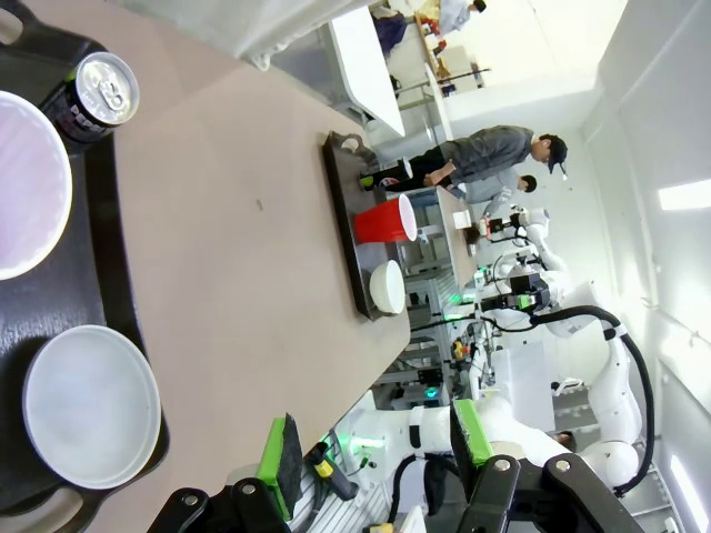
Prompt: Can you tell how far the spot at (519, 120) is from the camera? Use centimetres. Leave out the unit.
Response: 362

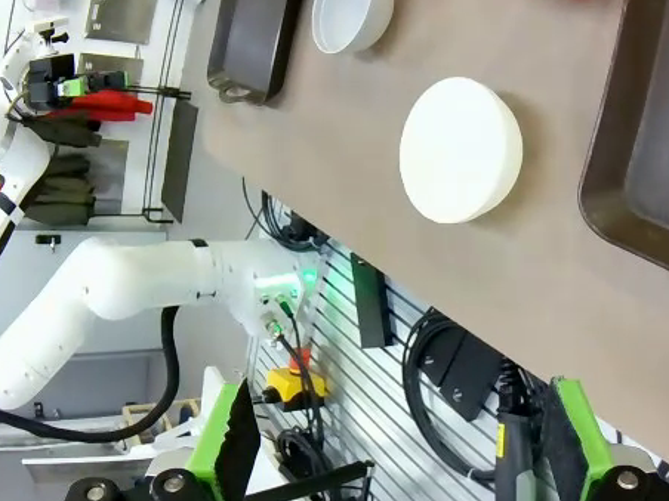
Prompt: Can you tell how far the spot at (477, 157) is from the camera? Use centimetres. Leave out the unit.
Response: 37

